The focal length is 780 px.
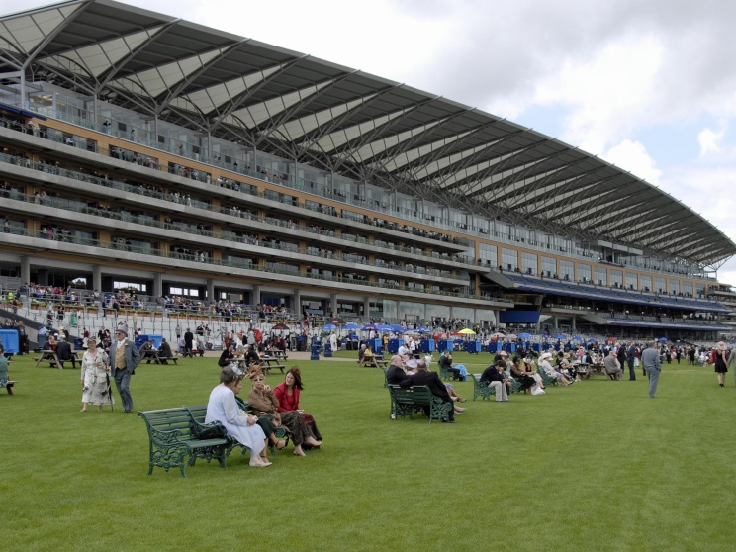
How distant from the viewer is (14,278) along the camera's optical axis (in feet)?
167

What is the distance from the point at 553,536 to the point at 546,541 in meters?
0.17

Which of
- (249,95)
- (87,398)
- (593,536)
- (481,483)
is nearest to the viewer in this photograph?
(593,536)

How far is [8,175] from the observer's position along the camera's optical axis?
48549mm

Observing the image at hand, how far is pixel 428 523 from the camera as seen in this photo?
6.97 metres

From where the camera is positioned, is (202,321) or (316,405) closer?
(316,405)

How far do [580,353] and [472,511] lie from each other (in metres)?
27.0

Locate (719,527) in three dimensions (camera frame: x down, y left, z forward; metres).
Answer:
(2.24, -3.13, 6.83)

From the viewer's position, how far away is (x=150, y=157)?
58.2 meters

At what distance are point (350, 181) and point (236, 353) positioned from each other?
5224 cm

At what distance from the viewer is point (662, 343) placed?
65.6 metres

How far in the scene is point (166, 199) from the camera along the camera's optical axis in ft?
192

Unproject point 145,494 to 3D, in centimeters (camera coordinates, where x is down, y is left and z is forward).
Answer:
(226, 230, 822)

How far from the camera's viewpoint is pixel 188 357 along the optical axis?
35.6 meters

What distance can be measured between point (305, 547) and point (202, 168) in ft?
193

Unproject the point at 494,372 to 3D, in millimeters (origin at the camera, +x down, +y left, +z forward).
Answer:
(2362, -3091, 19038)

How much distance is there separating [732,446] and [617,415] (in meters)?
4.32

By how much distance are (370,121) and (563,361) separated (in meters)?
43.0

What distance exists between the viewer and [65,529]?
6.81 m

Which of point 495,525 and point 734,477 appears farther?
point 734,477

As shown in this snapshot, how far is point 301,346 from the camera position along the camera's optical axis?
4851cm

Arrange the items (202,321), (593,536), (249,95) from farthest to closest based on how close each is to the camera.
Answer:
(249,95), (202,321), (593,536)

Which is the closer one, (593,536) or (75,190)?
(593,536)
